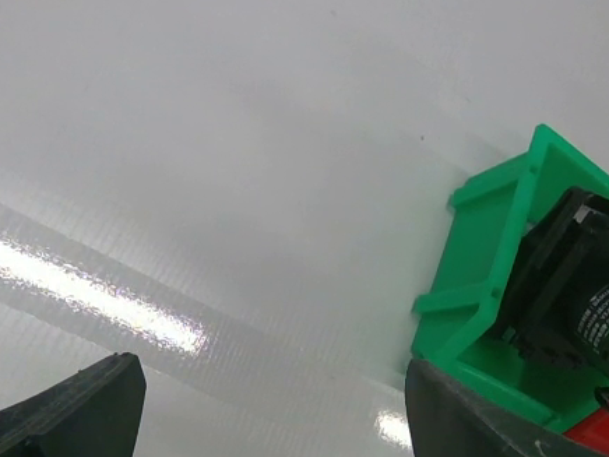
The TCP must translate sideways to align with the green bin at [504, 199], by 14 cm right.
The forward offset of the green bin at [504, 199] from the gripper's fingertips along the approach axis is 19 cm.
